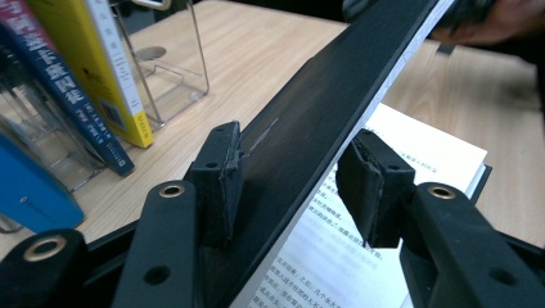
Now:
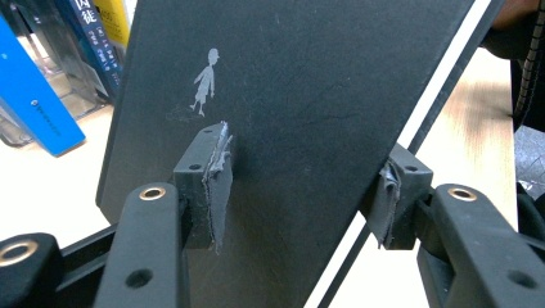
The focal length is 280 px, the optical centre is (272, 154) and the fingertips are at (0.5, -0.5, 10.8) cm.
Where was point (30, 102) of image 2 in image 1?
[19, 199]
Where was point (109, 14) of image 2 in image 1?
[99, 78]
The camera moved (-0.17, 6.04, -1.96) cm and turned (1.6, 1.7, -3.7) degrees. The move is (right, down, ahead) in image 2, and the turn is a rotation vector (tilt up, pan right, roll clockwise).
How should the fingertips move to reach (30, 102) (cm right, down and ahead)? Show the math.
In image 1: (19, 199)
Lens distortion: small
With the camera's turn undone = (19, 199) rotated by (-1.6, -1.7, 3.7) degrees = (0, 191)
Parallax in y = 191 − 102 = 89 px
Pixels from centre = 191 − 154 = 37 px
Depth = (focal length × move down − pixels from centre × move ahead) ÷ parallax = (280 × 6.04 − 37 × (-1.96)) ÷ 89 = (1691.2 − (-72.52)) ÷ 89 = 1763.72 ÷ 89 = 19.8 cm
Right of the camera ≈ -17.3 cm
Down from the camera ≈ -3.7 cm
From the fingertips = (right, down, depth) − fingertips = (-17.3, -3.7, 19.8) − (0.5, -0.5, 10.8) = (-17.8, -3.2, 9.0) cm
Is that point where the fingertips would close? no
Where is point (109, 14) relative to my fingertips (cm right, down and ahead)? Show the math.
In image 1: (99, 78)
Lens distortion: small
With the camera's turn undone = (99, 78) rotated by (-1.6, -1.7, 3.7) degrees = (94, 74)
Parallax in y = 74 − 14 = 60 px
Pixels from centre = 74 − 154 = -80 px
Depth = (focal length × move down − pixels from centre × move ahead) ÷ parallax = (280 × 6.04 − (-80) × (-1.96)) ÷ 60 = (1691.2 − 156.8) ÷ 60 = 1534.4 ÷ 60 = 25.6 cm
Right of the camera ≈ -15.1 cm
Down from the camera ≈ -13.0 cm
From the fingertips = (right, down, depth) − fingertips = (-15.1, -13.0, 25.6) − (0.5, -0.5, 10.8) = (-15.6, -12.5, 14.8) cm
Is that point where the fingertips would close? no
